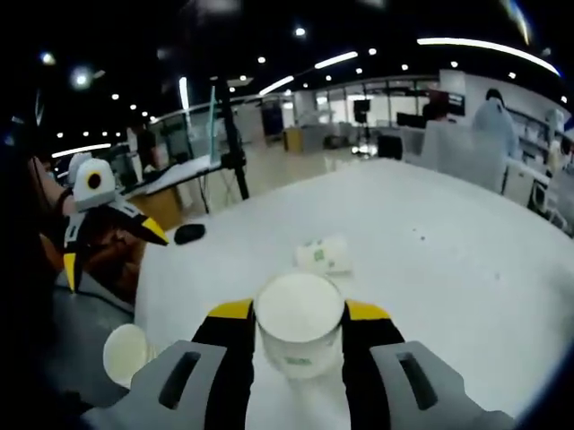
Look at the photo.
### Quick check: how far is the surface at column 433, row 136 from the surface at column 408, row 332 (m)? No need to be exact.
0.93 m

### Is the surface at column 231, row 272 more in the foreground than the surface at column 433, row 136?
yes

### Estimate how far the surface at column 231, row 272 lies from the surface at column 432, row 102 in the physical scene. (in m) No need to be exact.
2.86 m

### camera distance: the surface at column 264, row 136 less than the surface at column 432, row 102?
no

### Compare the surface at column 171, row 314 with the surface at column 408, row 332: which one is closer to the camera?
the surface at column 408, row 332

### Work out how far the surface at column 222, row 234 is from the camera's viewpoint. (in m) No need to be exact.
0.46 m

